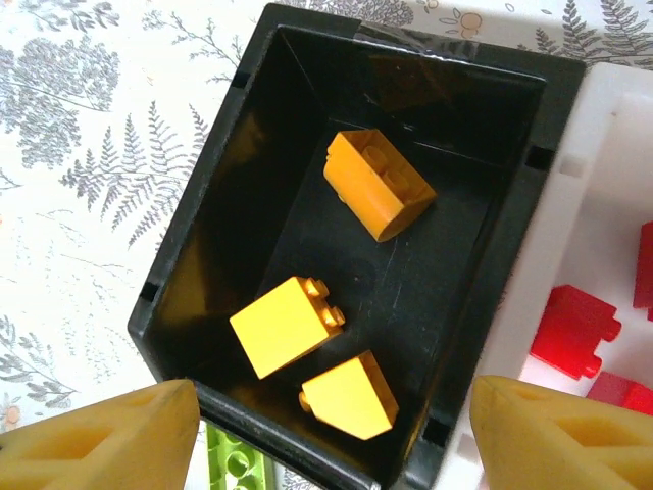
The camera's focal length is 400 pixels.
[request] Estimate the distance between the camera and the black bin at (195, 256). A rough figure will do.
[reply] about 0.16 m
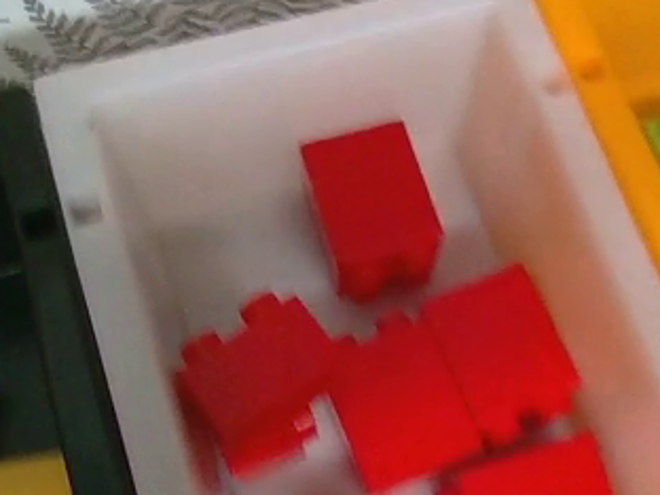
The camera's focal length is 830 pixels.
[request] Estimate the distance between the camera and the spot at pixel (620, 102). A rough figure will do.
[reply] about 0.19 m
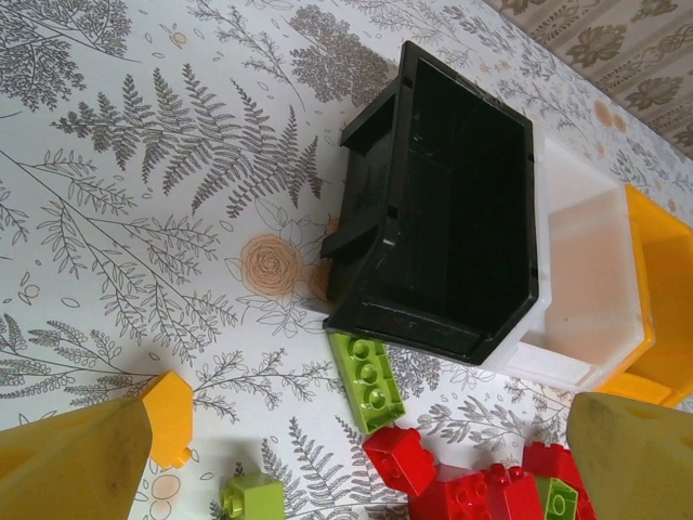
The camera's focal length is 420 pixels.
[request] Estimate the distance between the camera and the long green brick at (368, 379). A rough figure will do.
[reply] about 0.27 m
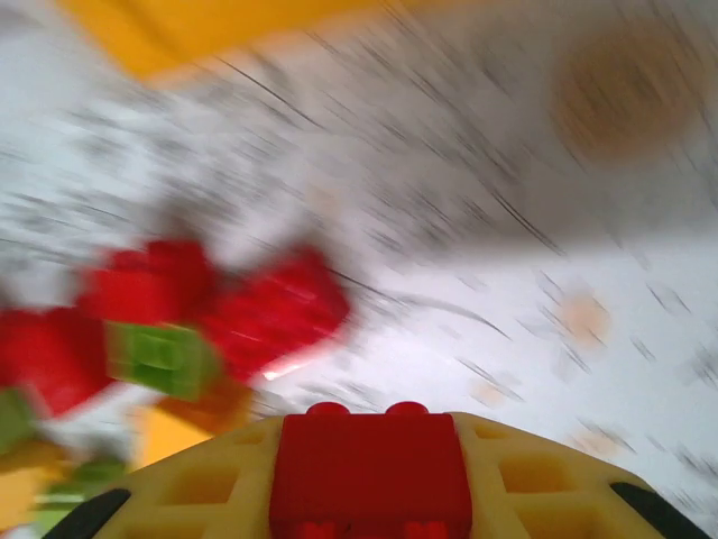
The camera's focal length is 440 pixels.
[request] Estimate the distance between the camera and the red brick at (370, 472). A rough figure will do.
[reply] about 0.07 m
